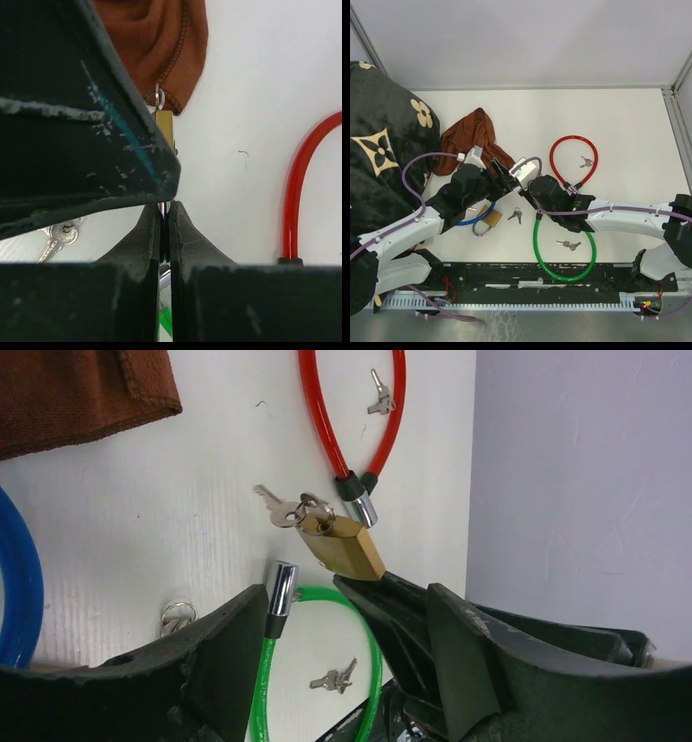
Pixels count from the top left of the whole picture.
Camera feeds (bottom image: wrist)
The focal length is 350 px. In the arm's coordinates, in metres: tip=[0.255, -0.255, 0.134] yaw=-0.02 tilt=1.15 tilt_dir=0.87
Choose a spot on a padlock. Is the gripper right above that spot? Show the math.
Padlock: pixel (346, 551)
Spot straight below the gripper: (185, 566)
Gap right in the picture ~ 0.003 m
Gap up in the picture ~ 0.017 m
Picture right, in the arm's axes = (cos(yaw), sin(yaw)) = (cos(-0.02), sin(-0.02)) = (1.000, -0.020)
Picture up, in the arm's axes = (-sin(yaw), cos(yaw)) = (0.020, 1.000)
Move = gap right * picture right + gap up * picture up = 0.003 * (1.000, -0.020) + 0.017 * (0.020, 1.000) = (0.003, 0.017) m
Target = tip + move = (0.255, -0.255) + (0.003, 0.017) = (0.258, -0.238) m
Distance to move = sqrt(0.003**2 + 0.017**2) = 0.017 m
Lined up (within 0.02 m)? 0.017 < 0.02, so yes
